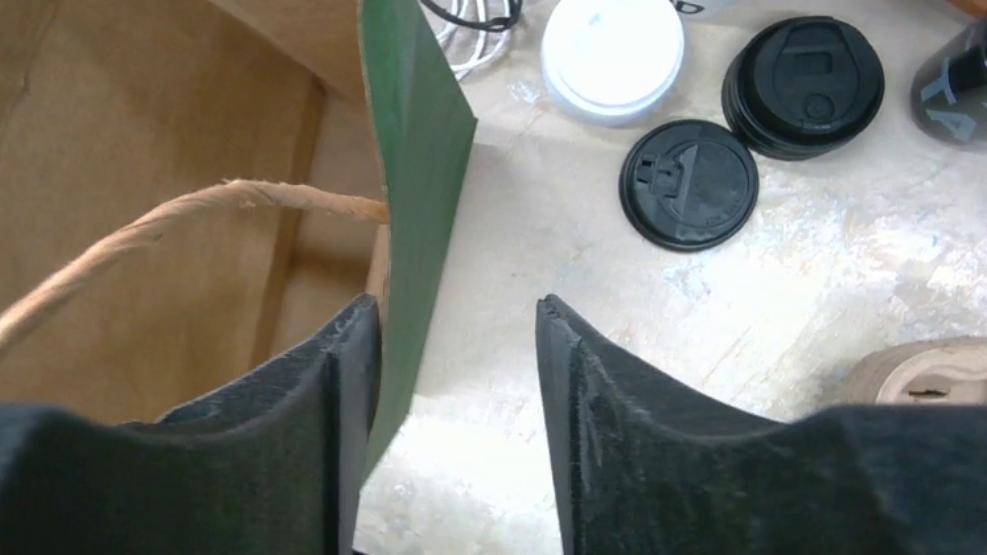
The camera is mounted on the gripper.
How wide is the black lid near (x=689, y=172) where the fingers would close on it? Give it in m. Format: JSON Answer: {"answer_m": 0.087}
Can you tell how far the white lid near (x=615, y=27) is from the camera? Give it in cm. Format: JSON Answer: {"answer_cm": 36.2}
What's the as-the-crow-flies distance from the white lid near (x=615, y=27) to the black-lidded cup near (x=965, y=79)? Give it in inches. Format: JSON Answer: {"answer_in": 7.4}
